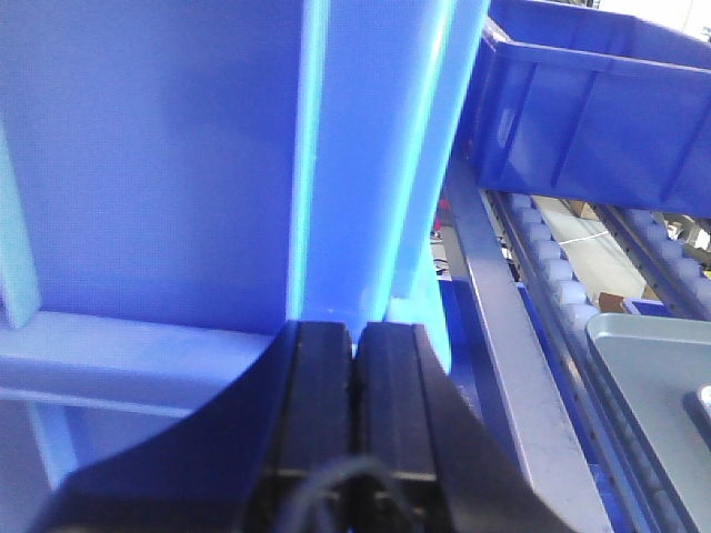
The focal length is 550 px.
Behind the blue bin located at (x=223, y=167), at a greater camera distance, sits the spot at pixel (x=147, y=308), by 2.9 cm.
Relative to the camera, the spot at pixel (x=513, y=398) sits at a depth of 33.7 cm.
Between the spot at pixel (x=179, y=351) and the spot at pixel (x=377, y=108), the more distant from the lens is the spot at pixel (x=179, y=351).
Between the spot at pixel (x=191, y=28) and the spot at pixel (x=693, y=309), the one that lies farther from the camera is the spot at pixel (x=693, y=309).
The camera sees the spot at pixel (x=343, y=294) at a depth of 13.9 cm.
